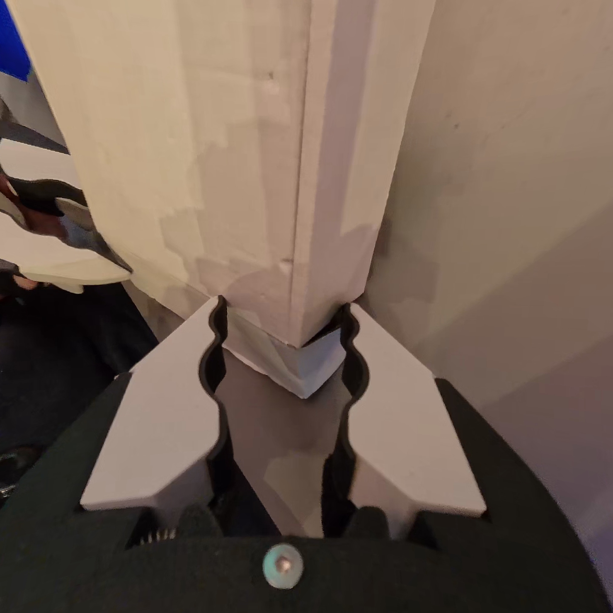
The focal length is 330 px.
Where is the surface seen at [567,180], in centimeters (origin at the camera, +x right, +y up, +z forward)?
(9.0, 4.3, 12.9)

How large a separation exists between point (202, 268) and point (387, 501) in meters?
0.115

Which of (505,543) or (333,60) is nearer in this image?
(505,543)

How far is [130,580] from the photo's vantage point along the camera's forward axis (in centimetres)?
4.2

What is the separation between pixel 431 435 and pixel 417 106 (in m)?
0.138

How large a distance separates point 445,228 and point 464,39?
0.070m

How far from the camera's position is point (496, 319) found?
0.461 feet

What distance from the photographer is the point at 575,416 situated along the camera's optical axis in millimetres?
128

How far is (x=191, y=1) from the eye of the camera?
0.281ft

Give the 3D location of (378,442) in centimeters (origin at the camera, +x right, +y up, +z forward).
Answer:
(1.5, -3.0, 7.2)

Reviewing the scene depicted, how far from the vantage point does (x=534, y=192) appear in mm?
134

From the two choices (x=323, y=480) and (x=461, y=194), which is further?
(x=323, y=480)

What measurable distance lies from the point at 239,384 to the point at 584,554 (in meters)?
0.182

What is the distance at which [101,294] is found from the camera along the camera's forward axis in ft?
0.945

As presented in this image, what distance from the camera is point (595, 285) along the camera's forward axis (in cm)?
12.5

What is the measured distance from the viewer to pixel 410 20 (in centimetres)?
9.2

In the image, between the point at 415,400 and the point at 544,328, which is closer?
the point at 415,400
